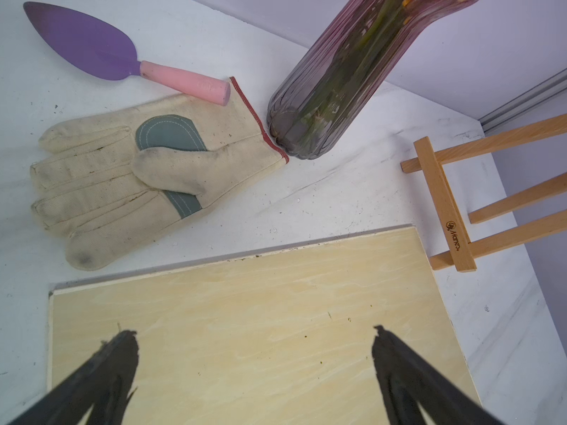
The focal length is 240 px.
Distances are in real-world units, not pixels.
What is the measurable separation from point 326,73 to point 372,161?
204 millimetres

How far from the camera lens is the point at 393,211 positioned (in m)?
0.393

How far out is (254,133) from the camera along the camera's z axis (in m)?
0.300

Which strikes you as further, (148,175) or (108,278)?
(148,175)

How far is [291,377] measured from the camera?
24.1 cm

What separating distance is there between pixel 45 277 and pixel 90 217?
0.055 metres

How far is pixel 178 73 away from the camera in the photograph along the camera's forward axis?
263 mm

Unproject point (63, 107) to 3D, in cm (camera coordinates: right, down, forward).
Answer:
(-21.9, -9.8, 21.6)

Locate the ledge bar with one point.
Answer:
(446,206)

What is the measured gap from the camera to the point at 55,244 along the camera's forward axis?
18.4 cm

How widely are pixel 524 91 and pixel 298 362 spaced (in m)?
0.758

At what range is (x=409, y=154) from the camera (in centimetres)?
46.3

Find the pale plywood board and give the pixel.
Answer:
(256, 294)

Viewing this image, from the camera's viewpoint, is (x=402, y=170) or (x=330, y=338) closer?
(x=330, y=338)

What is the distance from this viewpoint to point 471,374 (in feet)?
1.183

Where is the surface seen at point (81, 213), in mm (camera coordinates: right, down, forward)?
(-172, 0, 187)

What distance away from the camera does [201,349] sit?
212 millimetres

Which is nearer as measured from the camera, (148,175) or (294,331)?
(148,175)

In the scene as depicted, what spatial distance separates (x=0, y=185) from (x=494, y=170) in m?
0.832

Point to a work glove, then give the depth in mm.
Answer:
(146, 173), 218 mm
